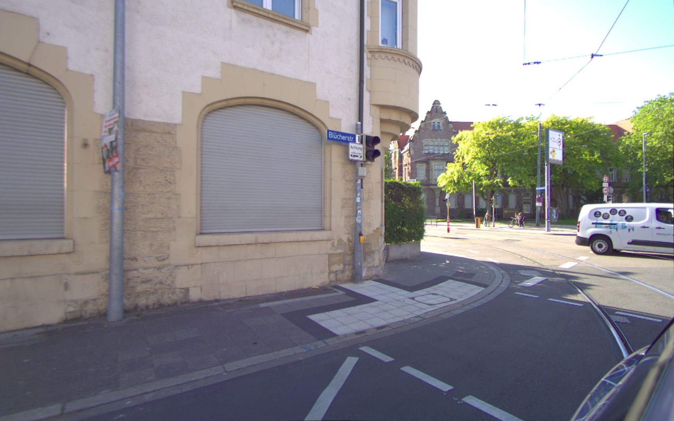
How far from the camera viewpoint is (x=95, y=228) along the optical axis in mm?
5040

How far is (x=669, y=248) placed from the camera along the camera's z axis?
36.3 ft

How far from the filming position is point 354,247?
7.49m

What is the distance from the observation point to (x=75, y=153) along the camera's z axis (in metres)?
4.93

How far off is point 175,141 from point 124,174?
89cm

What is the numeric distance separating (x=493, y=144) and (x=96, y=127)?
4089cm

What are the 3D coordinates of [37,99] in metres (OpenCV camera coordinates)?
(-4.08, -1.43, 4.82)

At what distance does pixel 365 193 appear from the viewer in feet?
25.4

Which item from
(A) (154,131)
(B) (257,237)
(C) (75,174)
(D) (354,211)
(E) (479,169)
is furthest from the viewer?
(E) (479,169)

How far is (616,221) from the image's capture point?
12.2m

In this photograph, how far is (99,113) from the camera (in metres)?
5.06

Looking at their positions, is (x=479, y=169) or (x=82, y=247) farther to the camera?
(x=479, y=169)

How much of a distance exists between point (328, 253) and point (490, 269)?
15.4ft

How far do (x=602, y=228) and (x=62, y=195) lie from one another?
15508 mm

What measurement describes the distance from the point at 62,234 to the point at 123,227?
76 cm

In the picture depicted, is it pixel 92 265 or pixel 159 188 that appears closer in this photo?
pixel 92 265

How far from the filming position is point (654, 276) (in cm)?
807

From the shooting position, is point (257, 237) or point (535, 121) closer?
point (257, 237)

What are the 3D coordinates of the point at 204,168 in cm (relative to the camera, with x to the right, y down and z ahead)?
(-224, -64, 606)

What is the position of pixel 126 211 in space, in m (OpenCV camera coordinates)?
(-3.09, 0.08, 5.23)

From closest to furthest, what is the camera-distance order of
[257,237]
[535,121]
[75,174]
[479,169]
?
1. [75,174]
2. [257,237]
3. [535,121]
4. [479,169]

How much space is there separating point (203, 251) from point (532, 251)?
1213 centimetres

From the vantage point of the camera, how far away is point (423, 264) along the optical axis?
966cm
